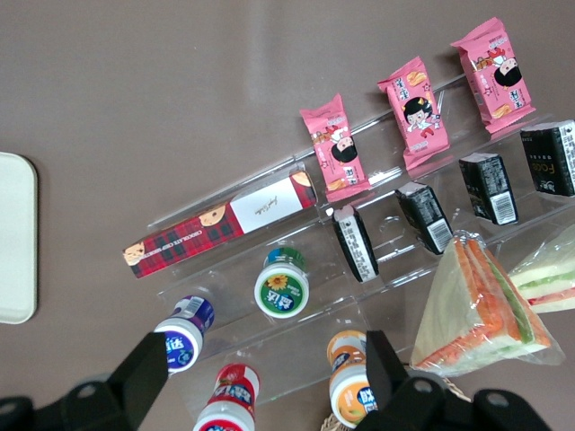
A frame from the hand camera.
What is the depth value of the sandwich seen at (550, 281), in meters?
I'd say 0.319 metres.
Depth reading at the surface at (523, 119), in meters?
Somewhere near 0.472 metres.
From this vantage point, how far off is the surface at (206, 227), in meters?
0.398 metres, roughly.
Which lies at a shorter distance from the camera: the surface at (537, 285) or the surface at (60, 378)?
The surface at (537, 285) is the nearer one.
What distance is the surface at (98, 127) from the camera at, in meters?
0.494 metres from the camera.
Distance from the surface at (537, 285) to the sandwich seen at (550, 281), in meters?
The distance is about 0.013 metres.
